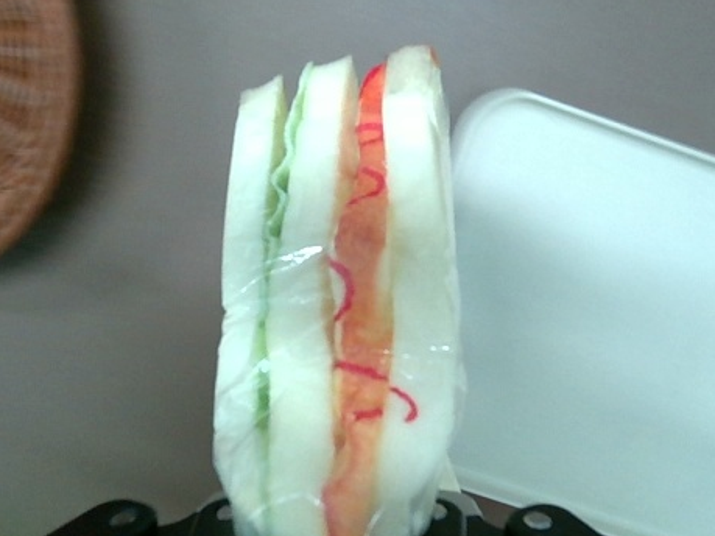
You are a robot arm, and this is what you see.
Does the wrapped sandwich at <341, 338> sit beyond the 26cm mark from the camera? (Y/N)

N

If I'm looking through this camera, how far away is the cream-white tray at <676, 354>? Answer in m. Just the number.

0.383

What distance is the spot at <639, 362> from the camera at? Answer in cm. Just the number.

38.7

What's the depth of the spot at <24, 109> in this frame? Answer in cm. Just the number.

38.5

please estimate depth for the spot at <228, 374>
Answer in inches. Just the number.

4.7

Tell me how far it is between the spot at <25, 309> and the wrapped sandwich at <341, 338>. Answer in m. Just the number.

0.391

